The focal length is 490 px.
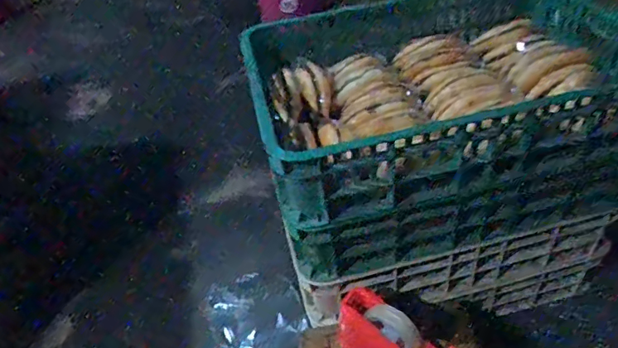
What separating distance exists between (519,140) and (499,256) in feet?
0.812

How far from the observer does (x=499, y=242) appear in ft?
2.681

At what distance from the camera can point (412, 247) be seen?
0.781 meters

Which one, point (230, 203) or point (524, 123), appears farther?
point (230, 203)

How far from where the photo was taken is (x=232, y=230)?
3.568 ft

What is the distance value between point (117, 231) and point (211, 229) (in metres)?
0.205

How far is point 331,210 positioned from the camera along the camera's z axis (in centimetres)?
70.1

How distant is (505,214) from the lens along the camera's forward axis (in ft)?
2.582

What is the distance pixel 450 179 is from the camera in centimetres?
72.0

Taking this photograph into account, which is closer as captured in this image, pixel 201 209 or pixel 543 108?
pixel 543 108

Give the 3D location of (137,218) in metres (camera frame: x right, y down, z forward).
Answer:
(-0.374, 0.097, 1.084)

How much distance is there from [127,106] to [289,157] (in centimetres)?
50.9

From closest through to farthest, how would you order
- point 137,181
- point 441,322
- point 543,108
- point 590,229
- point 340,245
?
point 543,108 → point 340,245 → point 590,229 → point 441,322 → point 137,181

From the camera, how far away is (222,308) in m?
1.074

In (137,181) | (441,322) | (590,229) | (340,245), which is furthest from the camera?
(137,181)

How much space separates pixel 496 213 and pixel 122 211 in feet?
2.527

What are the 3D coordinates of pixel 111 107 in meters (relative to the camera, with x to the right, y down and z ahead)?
(-0.395, -0.133, 1.003)

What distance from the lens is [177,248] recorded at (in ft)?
3.648

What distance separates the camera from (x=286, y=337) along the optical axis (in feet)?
3.210

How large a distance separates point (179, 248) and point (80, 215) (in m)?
0.216

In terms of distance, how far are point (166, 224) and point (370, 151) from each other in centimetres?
62.2

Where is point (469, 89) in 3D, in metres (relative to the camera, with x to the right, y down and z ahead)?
(0.263, -0.139, 0.790)

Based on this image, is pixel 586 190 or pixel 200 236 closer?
pixel 586 190
